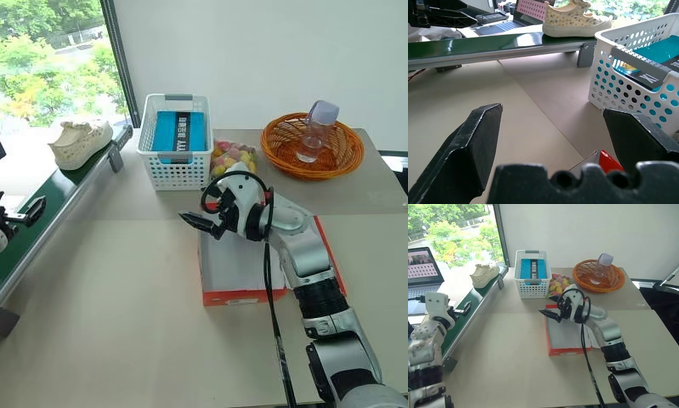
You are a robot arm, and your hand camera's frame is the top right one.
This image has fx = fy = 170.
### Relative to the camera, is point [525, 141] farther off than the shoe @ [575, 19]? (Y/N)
N

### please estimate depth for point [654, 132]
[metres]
0.065 metres

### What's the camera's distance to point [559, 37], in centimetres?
41.1 centimetres

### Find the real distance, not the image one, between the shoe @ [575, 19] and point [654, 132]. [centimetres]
38.0 centimetres

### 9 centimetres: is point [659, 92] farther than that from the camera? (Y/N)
Y

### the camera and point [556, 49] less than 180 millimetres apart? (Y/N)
N

